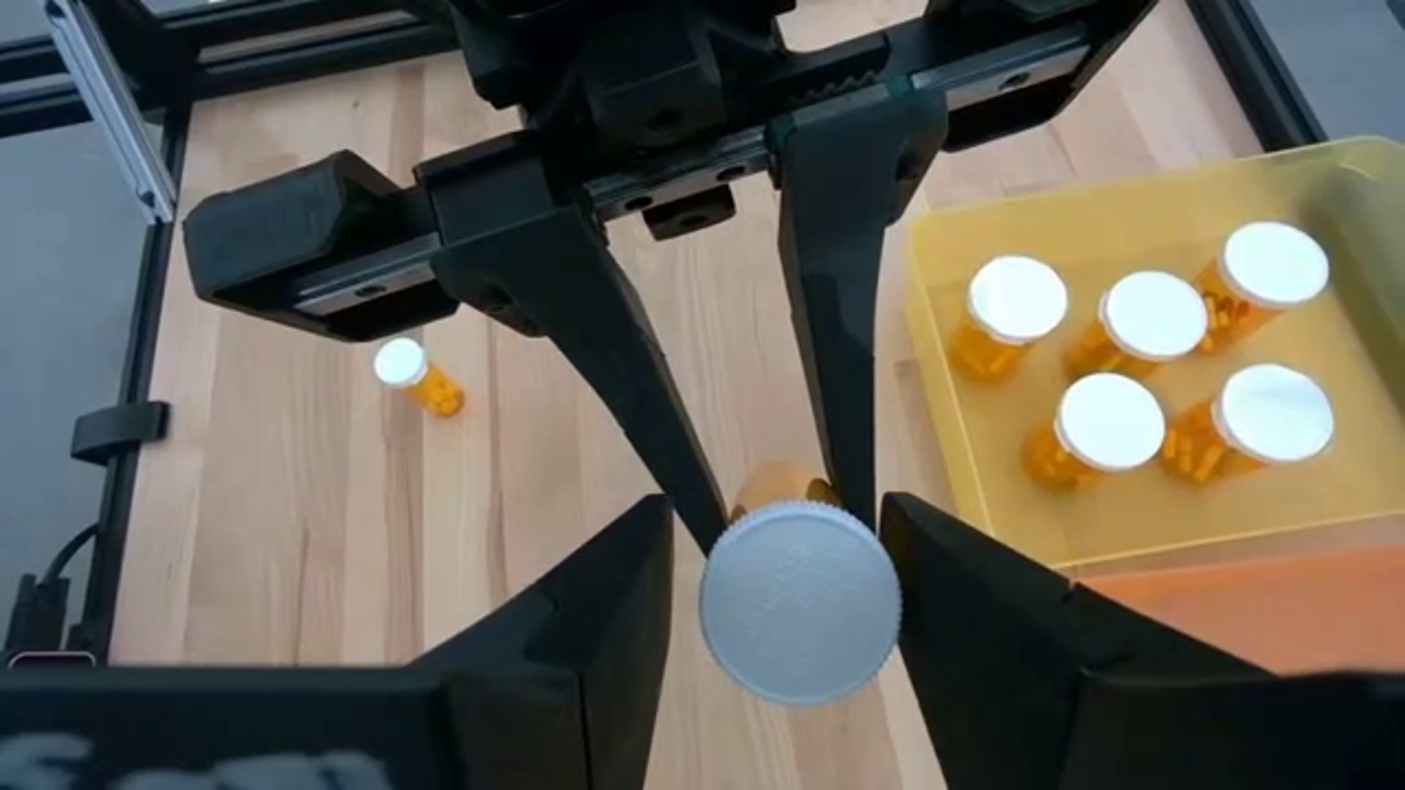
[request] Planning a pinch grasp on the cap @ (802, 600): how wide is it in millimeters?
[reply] About 25mm
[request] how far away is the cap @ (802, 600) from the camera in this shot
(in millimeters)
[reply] About 89mm
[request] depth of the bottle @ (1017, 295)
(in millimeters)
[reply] About 343mm
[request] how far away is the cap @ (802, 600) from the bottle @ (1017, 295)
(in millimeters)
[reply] About 299mm
